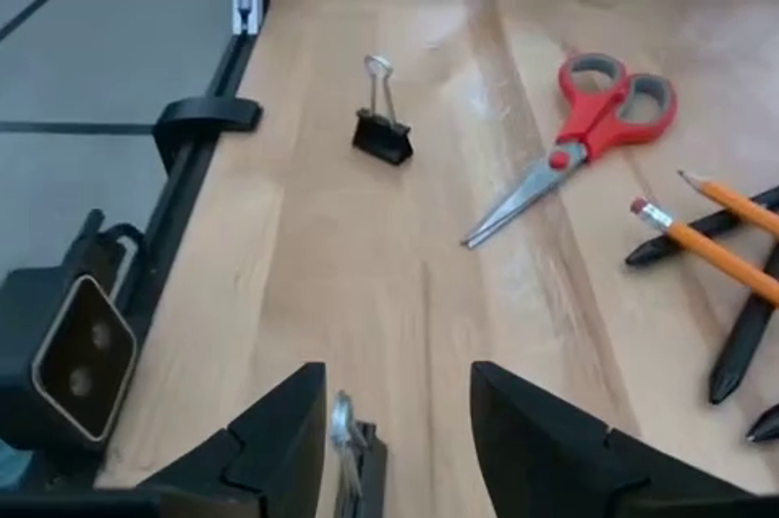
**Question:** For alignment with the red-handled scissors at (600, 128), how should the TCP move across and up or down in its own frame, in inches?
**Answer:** right: 5.0 inches, up: 1.6 inches

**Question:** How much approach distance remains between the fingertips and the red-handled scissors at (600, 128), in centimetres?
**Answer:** 20.3 centimetres

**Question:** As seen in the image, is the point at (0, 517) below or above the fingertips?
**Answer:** below

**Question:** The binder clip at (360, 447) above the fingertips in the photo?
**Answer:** no

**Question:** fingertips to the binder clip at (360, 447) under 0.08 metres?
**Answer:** yes

